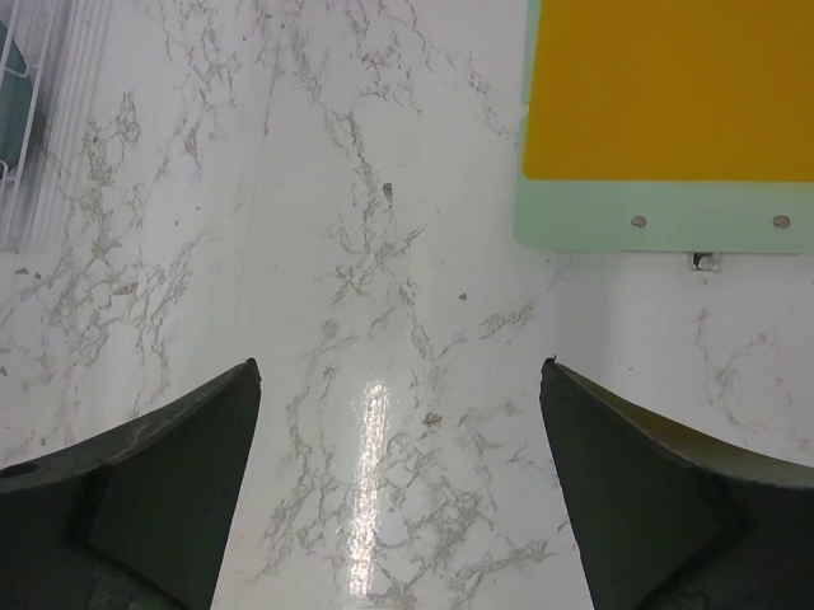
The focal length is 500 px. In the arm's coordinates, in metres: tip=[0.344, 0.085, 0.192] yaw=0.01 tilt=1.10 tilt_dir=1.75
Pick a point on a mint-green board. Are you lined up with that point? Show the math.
Mint-green board: at (561, 215)
Spot straight below the gripper: (484, 393)
Gap right in the image ≈ 0.054 m
Gap up in the image ≈ 0.106 m
Image right, in the arm's axes = (cos(yaw), sin(yaw)) = (cos(0.01), sin(0.01)) = (1.000, 0.010)
Image up, in the arm's axes = (-sin(yaw), cos(yaw)) = (-0.010, 1.000)
Move = gap right · image right + gap up · image up = 0.054 · (1.000, 0.010) + 0.106 · (-0.010, 1.000) = (0.053, 0.107) m
New position = tip + move = (0.344, 0.085) + (0.053, 0.107) = (0.397, 0.192) m
Length of the move = √(0.053² + 0.107²) = 0.119 m
Lined up (within 0.02 m)? 0.119 ≥ 0.02, so no
